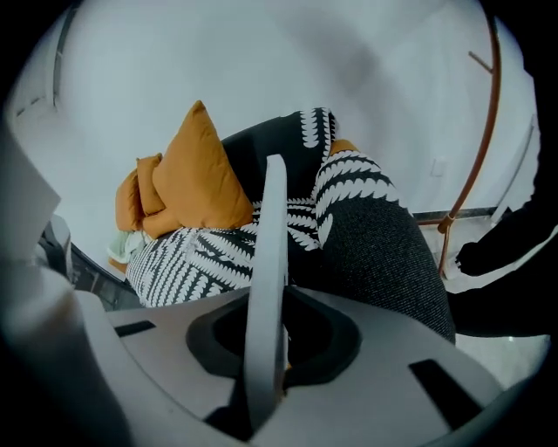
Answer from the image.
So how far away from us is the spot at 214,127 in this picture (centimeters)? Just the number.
29.8
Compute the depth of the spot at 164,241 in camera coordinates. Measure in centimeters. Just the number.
62.4
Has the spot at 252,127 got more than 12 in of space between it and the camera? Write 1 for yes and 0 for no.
1
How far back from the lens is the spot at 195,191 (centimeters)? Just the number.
36.5
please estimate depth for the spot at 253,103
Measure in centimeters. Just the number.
36.7
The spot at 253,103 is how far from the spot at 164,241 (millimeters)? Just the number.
826
